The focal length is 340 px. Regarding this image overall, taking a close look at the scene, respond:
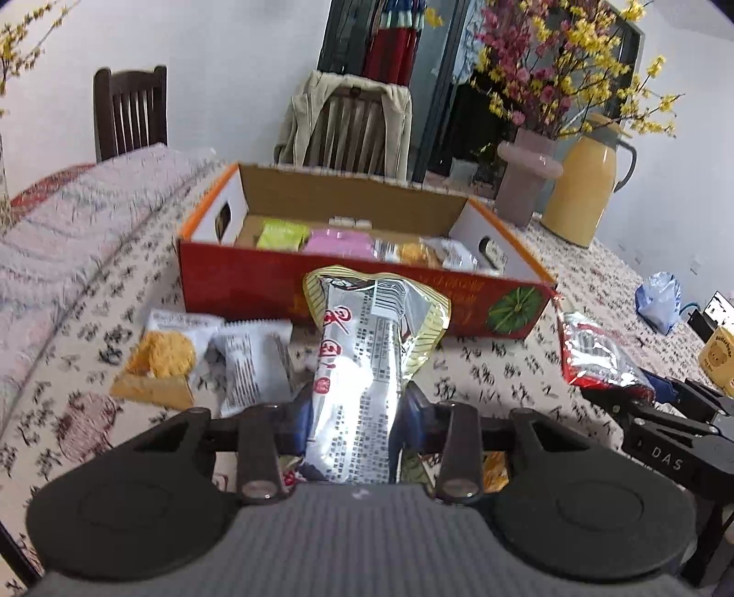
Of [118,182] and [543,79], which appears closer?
[118,182]

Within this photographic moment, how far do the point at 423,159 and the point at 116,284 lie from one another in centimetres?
210.9

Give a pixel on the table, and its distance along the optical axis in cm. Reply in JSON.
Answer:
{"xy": [505, 381], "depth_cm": 27.2}

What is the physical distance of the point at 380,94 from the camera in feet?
4.019

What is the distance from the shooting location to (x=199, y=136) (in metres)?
1.501

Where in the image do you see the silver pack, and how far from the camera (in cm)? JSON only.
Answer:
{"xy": [363, 368], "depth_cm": 14.0}

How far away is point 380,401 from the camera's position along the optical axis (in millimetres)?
128

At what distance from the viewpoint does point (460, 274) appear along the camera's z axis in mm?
260

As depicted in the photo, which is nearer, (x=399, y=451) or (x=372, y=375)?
(x=399, y=451)

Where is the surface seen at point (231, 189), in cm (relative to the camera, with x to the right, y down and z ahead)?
(-15.1, -13.3, 36.2)

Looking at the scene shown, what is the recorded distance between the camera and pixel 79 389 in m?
0.172

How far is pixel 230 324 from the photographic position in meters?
0.241

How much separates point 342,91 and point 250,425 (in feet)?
4.759

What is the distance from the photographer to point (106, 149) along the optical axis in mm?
651

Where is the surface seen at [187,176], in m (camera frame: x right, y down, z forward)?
(-0.290, -0.214, 0.489)

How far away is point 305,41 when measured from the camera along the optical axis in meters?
1.461

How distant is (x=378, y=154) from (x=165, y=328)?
133.1 centimetres

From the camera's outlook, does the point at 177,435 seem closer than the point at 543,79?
Yes

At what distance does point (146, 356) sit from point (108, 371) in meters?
0.040

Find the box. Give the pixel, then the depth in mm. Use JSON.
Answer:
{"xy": [257, 279], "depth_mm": 240}
